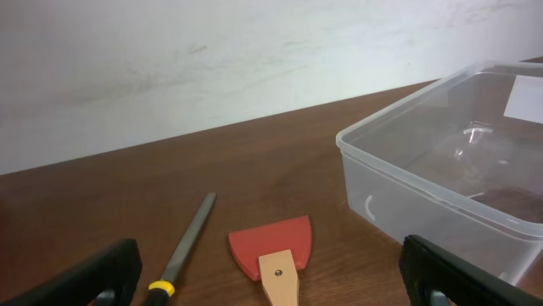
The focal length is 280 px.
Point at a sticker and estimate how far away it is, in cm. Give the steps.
Position in the image: (524, 103)
Endpoints: (523, 119), (527, 77)
Size in the image = sqrt((527 - 523)**2 + (119 - 77)**2) = 42 px
True size ~ 6.0 cm
Distance from the camera = focal length * true size / size in the image = 280 * 6.0 / 42 = 40.0 cm
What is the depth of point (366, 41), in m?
0.58
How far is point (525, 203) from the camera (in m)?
0.30
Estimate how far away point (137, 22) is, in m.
0.51
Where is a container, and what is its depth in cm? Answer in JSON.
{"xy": [442, 154], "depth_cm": 39.7}
